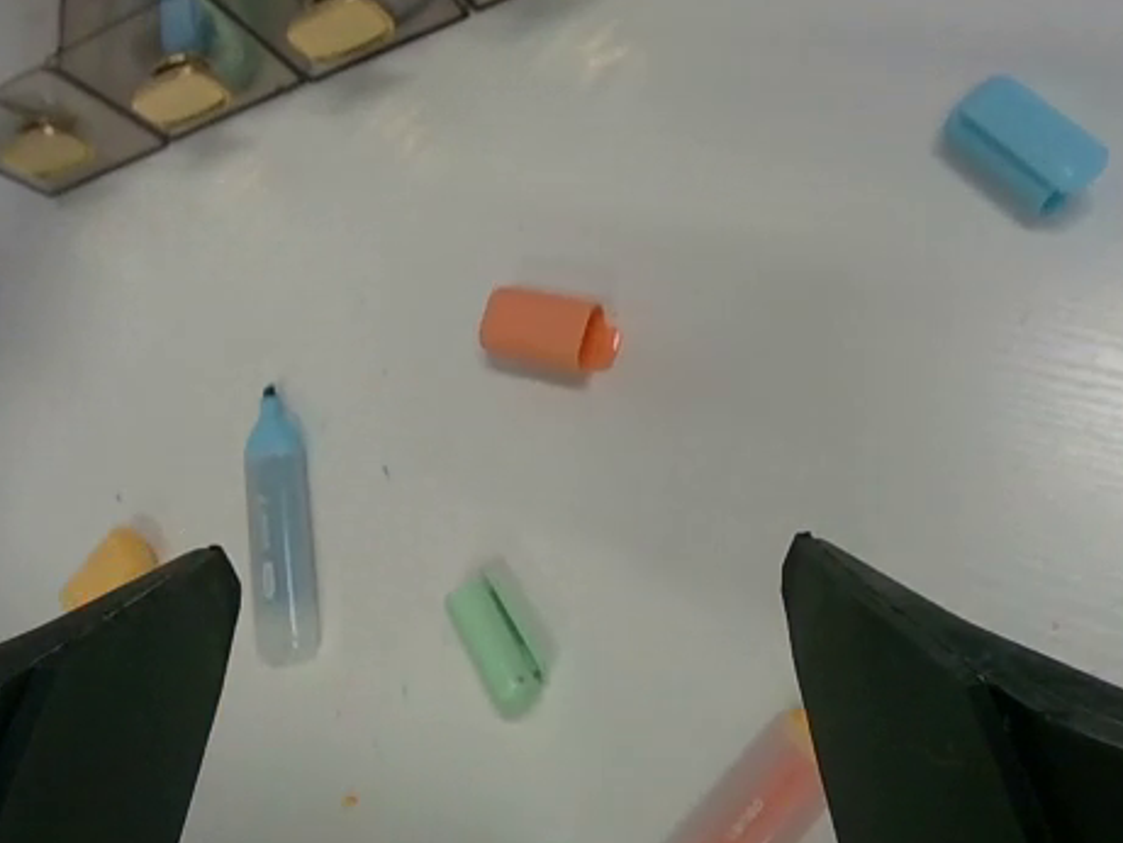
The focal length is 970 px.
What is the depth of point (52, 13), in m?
0.49
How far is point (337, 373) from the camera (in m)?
0.36
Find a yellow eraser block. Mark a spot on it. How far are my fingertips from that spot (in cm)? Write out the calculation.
Where the fingertips would meet: pixel (507, 568), depth ≈ 14.9 cm
Yellow eraser block: pixel (123, 556), depth ≈ 37.3 cm
Ahead = object depth − fingertip depth = 37.3 − 14.9 = 22.4 cm
Right of the fingertips ≈ -15.7 cm
Down from the fingertips ≈ 2.5 cm
Total distance = √(ahead² + right² + down²) = √(22.4² + (-15.7)² + 2.5²) = 27.5 cm
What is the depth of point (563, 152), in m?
0.34
